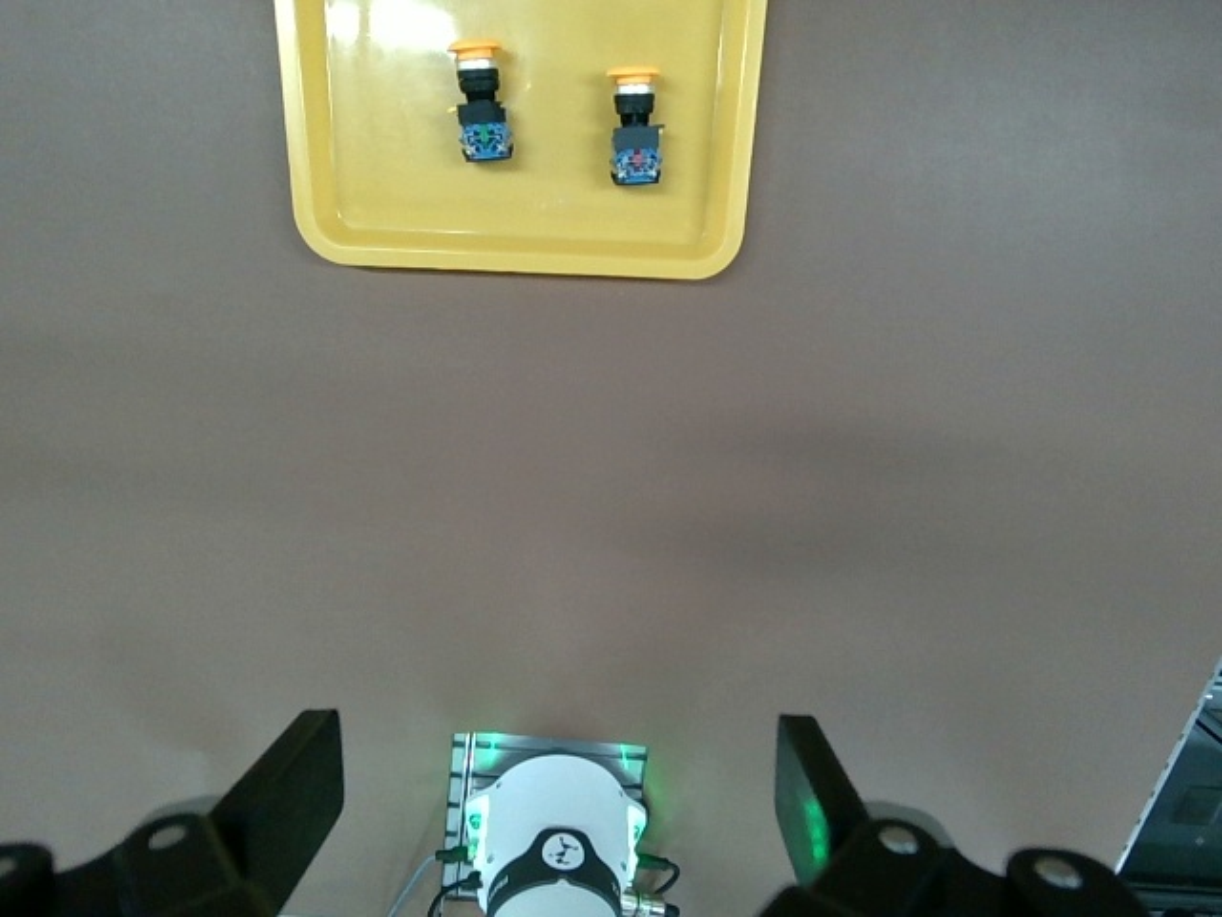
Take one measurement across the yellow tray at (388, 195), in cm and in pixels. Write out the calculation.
Real span: about 33.5 cm
Edge pixels: (289, 139), (751, 139)
Span in pixels = 751 - 289 = 462 px
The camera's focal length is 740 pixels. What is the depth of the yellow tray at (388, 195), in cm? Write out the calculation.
Depth = focal length * real span / span in pixels = 740 * 33.5 / 462 = 53.7 cm
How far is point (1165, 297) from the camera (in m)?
0.620
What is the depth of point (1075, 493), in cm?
67.8
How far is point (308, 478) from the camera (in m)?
0.634
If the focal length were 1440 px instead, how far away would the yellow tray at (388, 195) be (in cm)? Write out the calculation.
Depth = focal length * real span / span in pixels = 1440 * 33.5 / 462 = 104.4 cm
